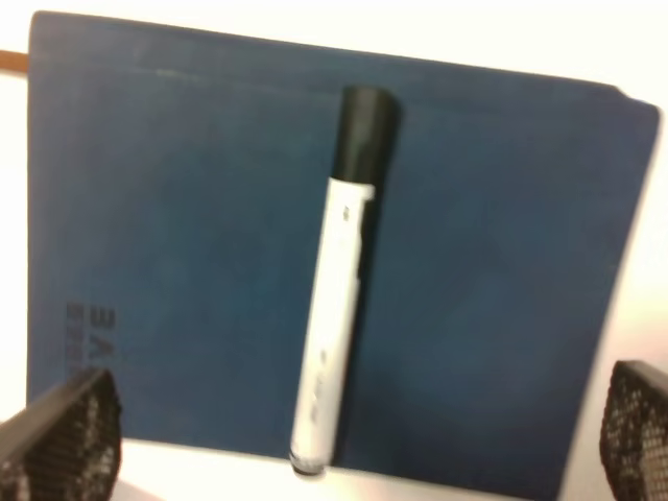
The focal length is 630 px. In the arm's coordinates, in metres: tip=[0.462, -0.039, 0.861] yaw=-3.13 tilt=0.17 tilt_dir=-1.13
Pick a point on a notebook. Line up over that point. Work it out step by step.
Notebook: pixel (182, 143)
Spot straight below the gripper: (364, 270)
Gap right in the image ≈ -0.064 m
Gap up in the image ≈ 0.044 m
Image right, in the arm's axes = (cos(yaw), sin(yaw)) = (cos(-3.13), sin(-3.13)) = (-1.000, -0.012)
Image up, in the arm's axes = (-sin(yaw), cos(yaw)) = (0.012, -1.000)
Move = gap right × image right + gap up × image up = -0.064 × (-1.000, -0.012) + 0.044 × (0.012, -1.000) = (0.065, -0.043) m
New position = tip + move = (0.462, -0.039) + (0.065, -0.043) = (0.527, -0.082) m
Distance to move = √(0.065² + (-0.043)²) = 0.078 m
Lined up before the move (within 0.02 m)? 0.078 ≥ 0.02, so no
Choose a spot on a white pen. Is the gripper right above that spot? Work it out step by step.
White pen: pixel (367, 120)
Spot straight below the gripper: (364, 270)
Gap right in the image ≈ 0.001 m
Gap up in the image ≈ 0.052 m
Image right, in the arm's axes = (cos(yaw), sin(yaw)) = (cos(-3.13), sin(-3.13)) = (-1.000, -0.012)
Image up, in the arm's axes = (-sin(yaw), cos(yaw)) = (0.012, -1.000)
Move = gap right × image right + gap up × image up = 0.001 × (-1.000, -0.012) + 0.052 × (0.012, -1.000) = (0.000, -0.052) m
New position = tip + move = (0.462, -0.039) + (0.000, -0.052) = (0.462, -0.091) m
Distance to move = √(0.000² + (-0.052)²) = 0.052 m
Lined up (within 0.02 m)? 0.052 ≥ 0.02, so no
